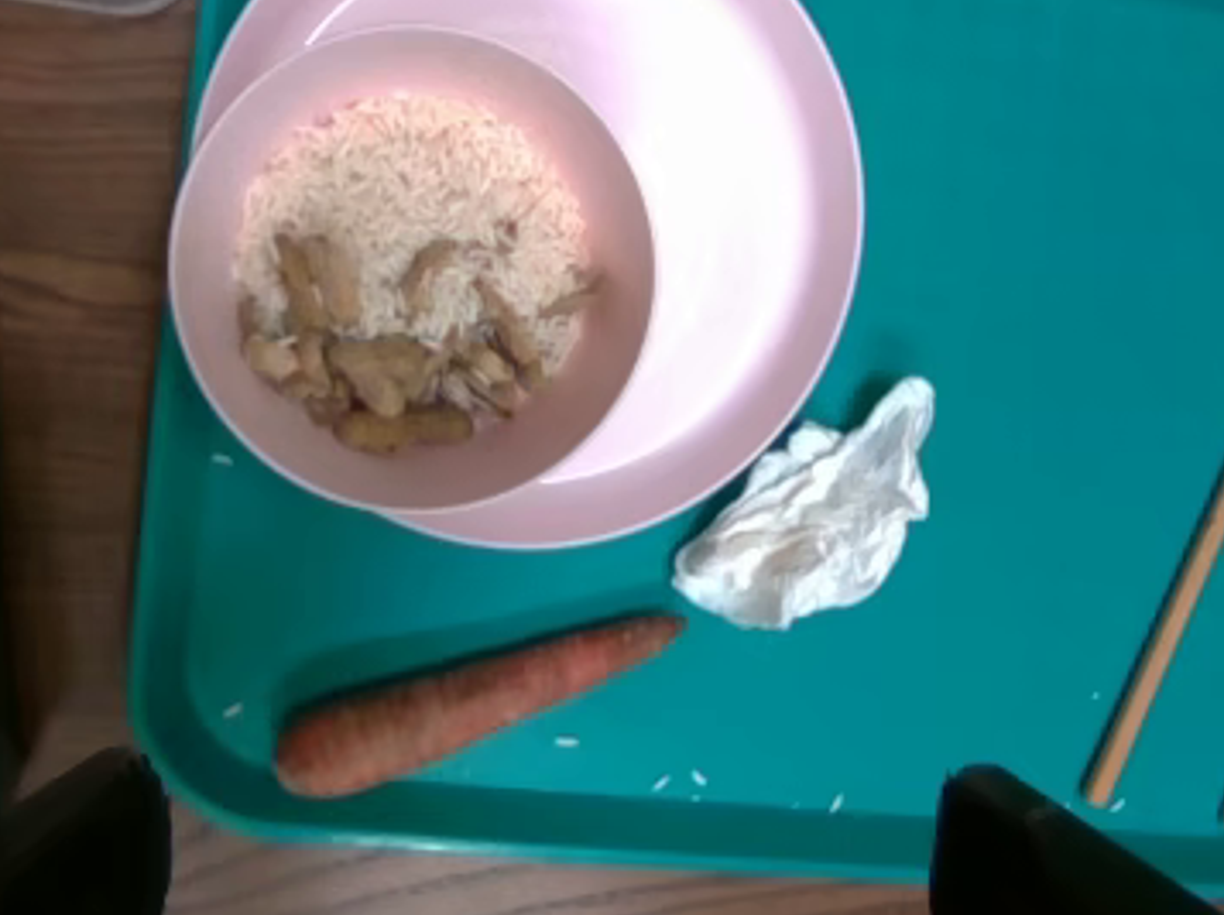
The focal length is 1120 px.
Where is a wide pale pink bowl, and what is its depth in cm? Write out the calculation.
Position in the image: (433, 63)
Edges: (240, 98), (582, 440)
Size in pixels = sqrt((582 - 240)**2 + (440 - 98)**2) = 484 px
Real size ~ 12.1 cm
Distance from the camera = focal length * real size / size in pixels = 1120 * 12.1 / 484 = 28.0 cm
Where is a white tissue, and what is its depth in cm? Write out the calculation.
Position in the image: (800, 546)
Edges: (735, 621), (931, 391)
Size in pixels = sqrt((931 - 735)**2 + (621 - 391)**2) = 302 px
Real size ~ 9.0 cm
Distance from the camera = focal length * real size / size in pixels = 1120 * 9.0 / 302 = 33.4 cm
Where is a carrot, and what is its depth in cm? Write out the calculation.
Position in the image: (372, 735)
Edges: (274, 769), (674, 635)
Size in pixels = sqrt((674 - 274)**2 + (769 - 635)**2) = 422 px
Real size ~ 12.4 cm
Distance from the camera = focal length * real size / size in pixels = 1120 * 12.4 / 422 = 32.9 cm
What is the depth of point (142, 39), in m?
0.304
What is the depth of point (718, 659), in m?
0.354
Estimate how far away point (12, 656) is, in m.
0.323
